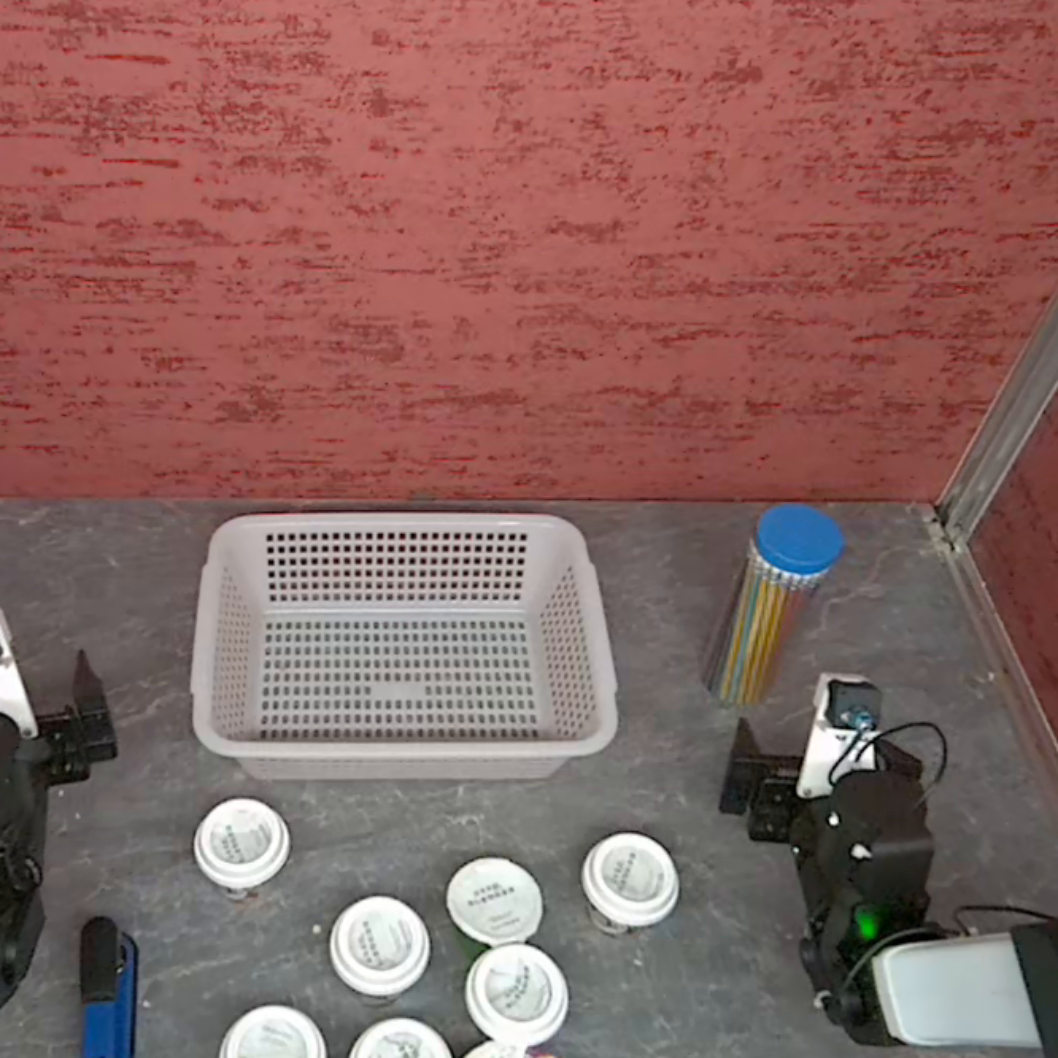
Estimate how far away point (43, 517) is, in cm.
122.6
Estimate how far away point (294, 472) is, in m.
1.247
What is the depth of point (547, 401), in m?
1.174
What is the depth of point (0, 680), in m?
0.762
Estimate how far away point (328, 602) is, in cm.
113.0
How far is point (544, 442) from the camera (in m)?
1.218
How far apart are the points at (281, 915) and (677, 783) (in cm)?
36.7
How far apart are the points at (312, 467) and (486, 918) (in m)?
0.555
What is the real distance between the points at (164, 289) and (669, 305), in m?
0.471
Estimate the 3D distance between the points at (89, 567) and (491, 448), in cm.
43.8
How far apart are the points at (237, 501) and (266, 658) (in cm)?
23.5
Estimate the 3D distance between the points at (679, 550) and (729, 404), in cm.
15.9
